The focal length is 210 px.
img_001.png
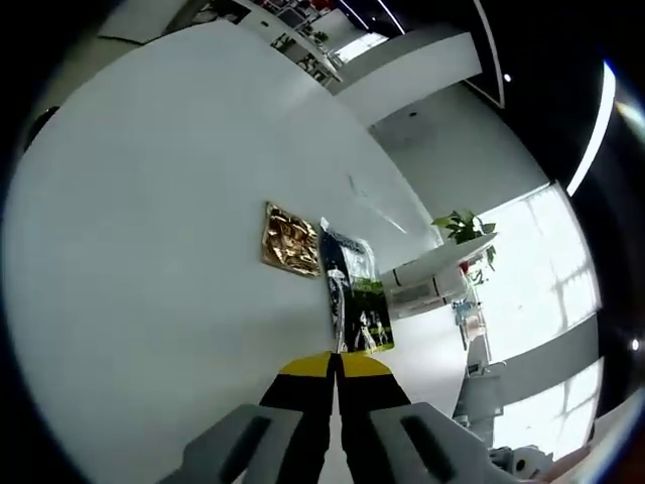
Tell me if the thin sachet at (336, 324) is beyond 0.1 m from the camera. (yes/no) Yes
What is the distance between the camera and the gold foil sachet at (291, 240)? 0.193 m
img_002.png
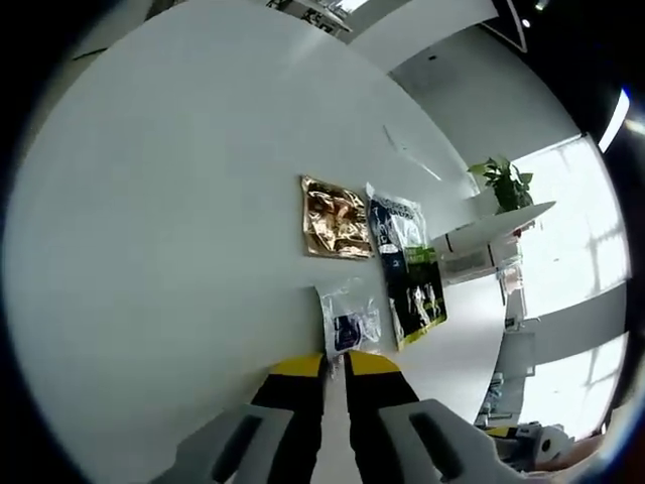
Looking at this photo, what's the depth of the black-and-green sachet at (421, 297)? 0.206 m
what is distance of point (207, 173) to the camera 0.106 m
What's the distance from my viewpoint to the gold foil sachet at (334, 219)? 0.161 m
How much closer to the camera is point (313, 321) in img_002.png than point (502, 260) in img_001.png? 1.750 m
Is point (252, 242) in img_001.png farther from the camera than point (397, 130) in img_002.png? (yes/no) No
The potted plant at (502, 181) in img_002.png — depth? 0.739 m
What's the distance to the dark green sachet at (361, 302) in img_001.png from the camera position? 0.238 m
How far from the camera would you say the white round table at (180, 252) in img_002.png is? 0.088 m
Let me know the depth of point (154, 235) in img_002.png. 0.080 m
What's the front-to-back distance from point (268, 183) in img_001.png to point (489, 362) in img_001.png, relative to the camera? 1.512 m
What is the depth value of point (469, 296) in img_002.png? 0.364 m
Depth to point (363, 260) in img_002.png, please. 0.174 m
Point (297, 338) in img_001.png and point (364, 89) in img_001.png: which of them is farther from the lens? Point (364, 89) in img_001.png
